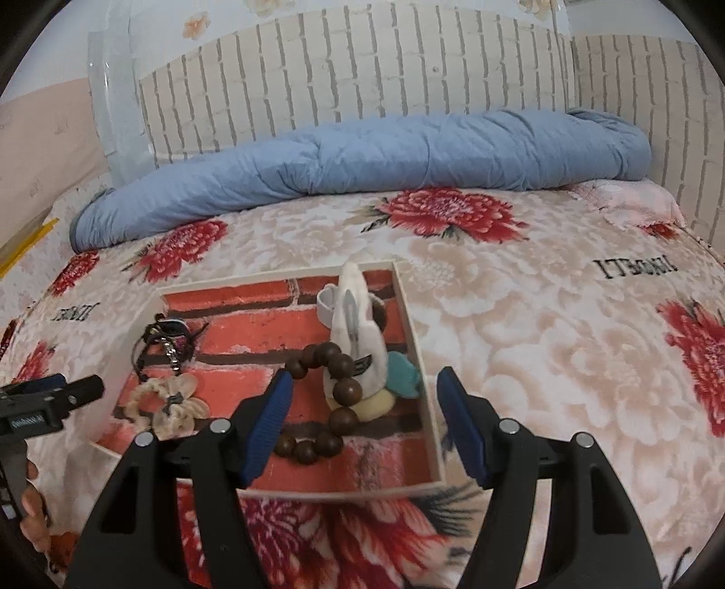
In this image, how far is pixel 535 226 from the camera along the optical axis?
41.8 cm

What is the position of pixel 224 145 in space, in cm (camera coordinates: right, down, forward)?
(-54.2, -59.3, 87.6)

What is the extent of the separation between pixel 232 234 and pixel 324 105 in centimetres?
64.5

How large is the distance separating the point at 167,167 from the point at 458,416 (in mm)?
1043

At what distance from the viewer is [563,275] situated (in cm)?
30.1

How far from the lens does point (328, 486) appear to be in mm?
160

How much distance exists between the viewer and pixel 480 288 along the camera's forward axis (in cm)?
29.5

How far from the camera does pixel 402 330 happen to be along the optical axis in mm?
267

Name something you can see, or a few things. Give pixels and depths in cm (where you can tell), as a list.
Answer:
- brick-pattern wall (362, 77): 75.1 cm
- bead bracelet (337, 398)

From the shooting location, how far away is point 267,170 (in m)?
0.565

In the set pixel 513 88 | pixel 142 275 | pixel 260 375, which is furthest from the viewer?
pixel 513 88

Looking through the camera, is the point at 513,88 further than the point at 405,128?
Yes

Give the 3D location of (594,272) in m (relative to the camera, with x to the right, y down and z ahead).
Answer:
(0.334, -0.036, 0.301)

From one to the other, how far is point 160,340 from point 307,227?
1.038 ft

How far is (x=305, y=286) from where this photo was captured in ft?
1.068

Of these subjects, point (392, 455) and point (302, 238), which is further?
point (302, 238)

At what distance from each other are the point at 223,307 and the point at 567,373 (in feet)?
1.263

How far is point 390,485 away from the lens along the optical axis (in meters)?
0.158
